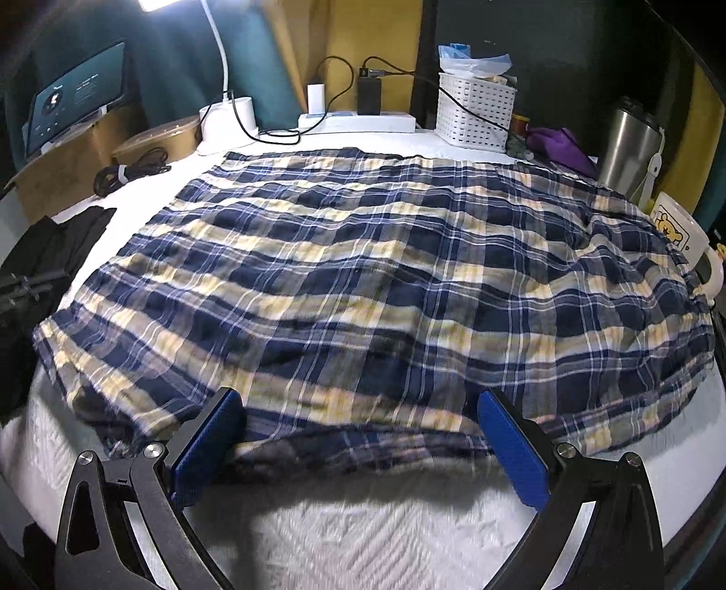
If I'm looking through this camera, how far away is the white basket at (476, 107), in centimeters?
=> 29.2cm
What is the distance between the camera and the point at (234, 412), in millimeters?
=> 94mm
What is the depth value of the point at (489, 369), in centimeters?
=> 11.1cm
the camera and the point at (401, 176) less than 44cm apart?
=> Yes
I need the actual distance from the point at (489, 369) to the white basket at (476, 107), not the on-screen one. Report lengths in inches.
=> 14.7in
